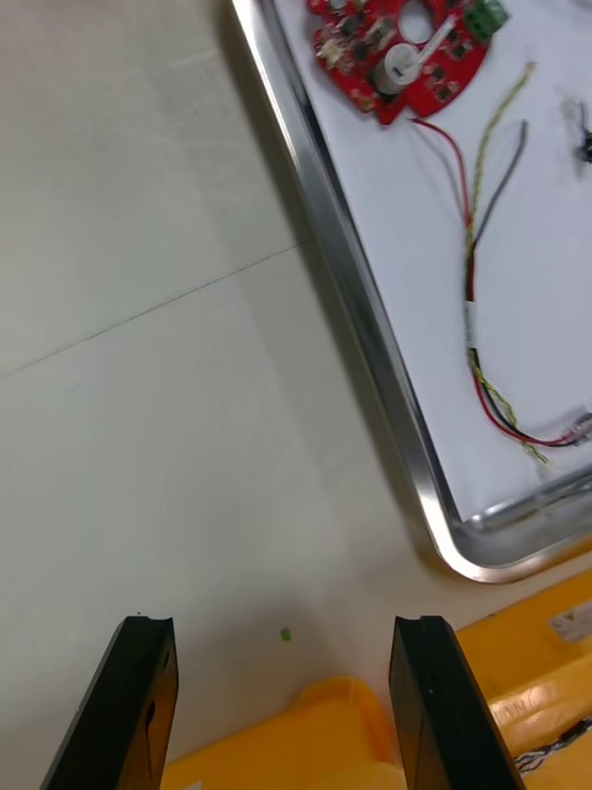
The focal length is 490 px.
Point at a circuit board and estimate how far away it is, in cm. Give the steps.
Location: (369, 53)
Endpoints: (318, 62), (481, 62)
Apparent size = 481 - 318 = 163 px
Physical size ≈ 7.7 cm
Distance from the camera = focal length · physical size / apparent size = 490 · 7.7 / 163 = 23.1 cm
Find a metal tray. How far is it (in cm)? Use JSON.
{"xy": [560, 520], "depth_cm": 27.5}
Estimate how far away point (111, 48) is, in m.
0.213
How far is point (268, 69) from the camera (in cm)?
22.0
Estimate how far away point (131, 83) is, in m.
0.216
